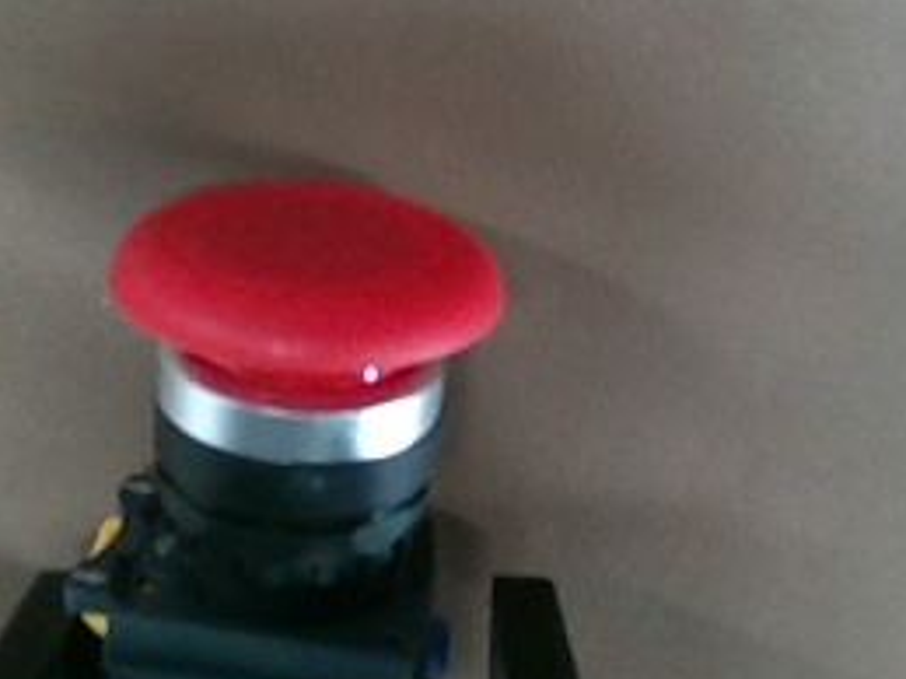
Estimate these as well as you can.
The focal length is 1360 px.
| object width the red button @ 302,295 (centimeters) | 3.8 |
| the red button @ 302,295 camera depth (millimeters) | 128 |
